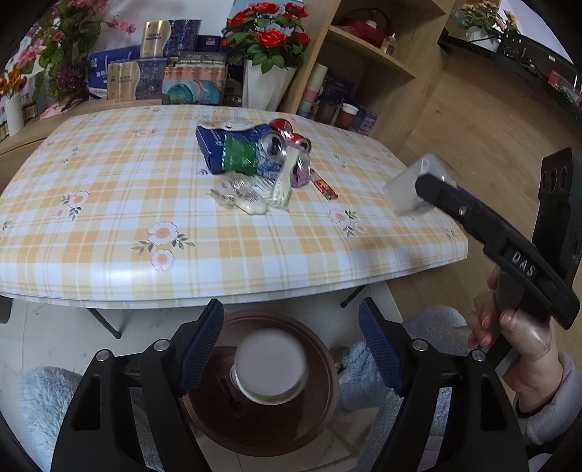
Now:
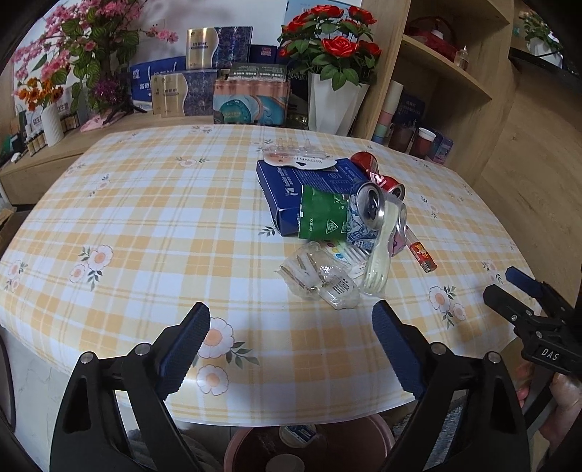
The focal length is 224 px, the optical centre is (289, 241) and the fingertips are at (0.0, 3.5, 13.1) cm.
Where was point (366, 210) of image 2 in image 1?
[269, 149]
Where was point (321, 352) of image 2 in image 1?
[238, 239]
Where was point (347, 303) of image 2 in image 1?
[257, 210]
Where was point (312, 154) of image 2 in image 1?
[239, 122]
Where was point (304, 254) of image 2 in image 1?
[226, 180]
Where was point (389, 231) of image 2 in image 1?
[290, 166]
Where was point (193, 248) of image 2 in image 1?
[149, 184]
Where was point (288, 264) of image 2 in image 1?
[215, 187]
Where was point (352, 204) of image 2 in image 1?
[259, 145]
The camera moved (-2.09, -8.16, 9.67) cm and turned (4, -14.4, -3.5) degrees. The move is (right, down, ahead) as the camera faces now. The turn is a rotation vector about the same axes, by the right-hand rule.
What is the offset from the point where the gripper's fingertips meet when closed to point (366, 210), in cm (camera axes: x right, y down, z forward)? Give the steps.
In image 1: (269, 149)
Lens distortion: too large to triangulate
Depth ≈ 21.8 cm
Right of the camera ≈ 7.8 cm
Down from the camera ≈ -3.1 cm
Offset = (right, down, depth) - fingertips = (7.8, -3.1, 21.8) - (0.0, 3.5, 13.1) = (7.8, -6.6, 8.7) cm
Would closing now pinch that exact spot? no
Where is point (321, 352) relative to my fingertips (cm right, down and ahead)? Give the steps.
In image 1: (238, 239)
Lens distortion: too large to triangulate
Depth ≈ 17.7 cm
Right of the camera ≈ 2.7 cm
Down from the camera ≈ 9.7 cm
Offset = (right, down, depth) - fingertips = (2.7, 9.7, 17.7) - (0.0, 3.5, 13.1) = (2.7, 6.2, 4.6) cm
Would closing now pinch that exact spot? no
